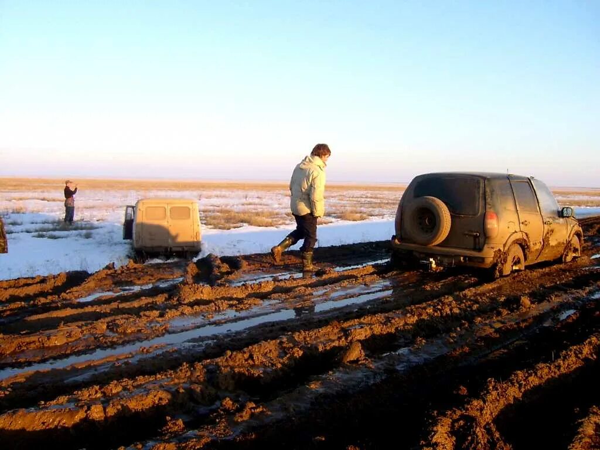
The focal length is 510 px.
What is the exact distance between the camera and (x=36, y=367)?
445cm

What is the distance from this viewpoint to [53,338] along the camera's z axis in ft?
16.7

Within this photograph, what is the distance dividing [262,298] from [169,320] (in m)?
1.54

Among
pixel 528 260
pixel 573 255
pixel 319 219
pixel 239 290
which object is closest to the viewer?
pixel 239 290

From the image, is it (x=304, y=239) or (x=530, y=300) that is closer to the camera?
(x=530, y=300)

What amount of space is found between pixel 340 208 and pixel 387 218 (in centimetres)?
842

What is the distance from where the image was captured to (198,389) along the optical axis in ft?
12.8

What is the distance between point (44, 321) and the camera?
5770 millimetres

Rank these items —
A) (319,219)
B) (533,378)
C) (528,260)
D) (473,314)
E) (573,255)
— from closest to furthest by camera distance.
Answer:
(533,378)
(473,314)
(528,260)
(573,255)
(319,219)

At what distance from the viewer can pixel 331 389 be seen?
389 centimetres

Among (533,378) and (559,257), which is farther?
(559,257)

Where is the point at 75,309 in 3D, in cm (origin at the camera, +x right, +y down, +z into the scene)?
(-277, 104, 637)

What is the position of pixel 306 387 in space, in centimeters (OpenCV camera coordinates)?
(5, 123, 391)

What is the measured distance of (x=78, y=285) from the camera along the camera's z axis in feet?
26.6

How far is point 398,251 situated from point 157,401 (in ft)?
19.7

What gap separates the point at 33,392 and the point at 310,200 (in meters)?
5.84

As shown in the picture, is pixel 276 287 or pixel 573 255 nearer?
pixel 276 287

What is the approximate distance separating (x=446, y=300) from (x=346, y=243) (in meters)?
8.59

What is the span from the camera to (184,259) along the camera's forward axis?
11.5 metres

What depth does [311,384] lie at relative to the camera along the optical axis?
396cm

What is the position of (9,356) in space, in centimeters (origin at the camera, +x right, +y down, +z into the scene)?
(-267, 121, 472)

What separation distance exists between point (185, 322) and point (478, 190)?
4.95 meters

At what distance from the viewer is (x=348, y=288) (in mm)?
7898
